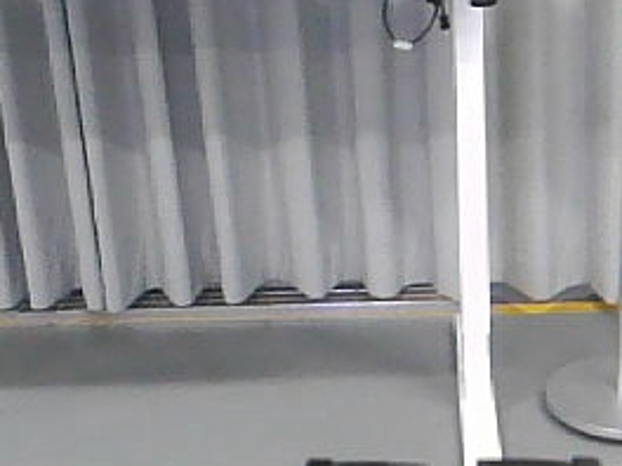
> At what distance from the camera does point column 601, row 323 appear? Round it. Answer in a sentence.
Point column 601, row 323 has a depth from the camera of 234 cm.
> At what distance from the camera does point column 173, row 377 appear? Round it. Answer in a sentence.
Point column 173, row 377 has a depth from the camera of 224 cm.
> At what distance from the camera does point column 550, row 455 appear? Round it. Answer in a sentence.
Point column 550, row 455 has a depth from the camera of 192 cm.
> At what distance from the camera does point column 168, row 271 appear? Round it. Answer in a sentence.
Point column 168, row 271 has a depth from the camera of 248 cm.
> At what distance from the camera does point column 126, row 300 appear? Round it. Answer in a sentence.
Point column 126, row 300 has a depth from the camera of 251 cm.
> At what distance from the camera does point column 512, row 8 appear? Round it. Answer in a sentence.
Point column 512, row 8 has a depth from the camera of 224 cm.
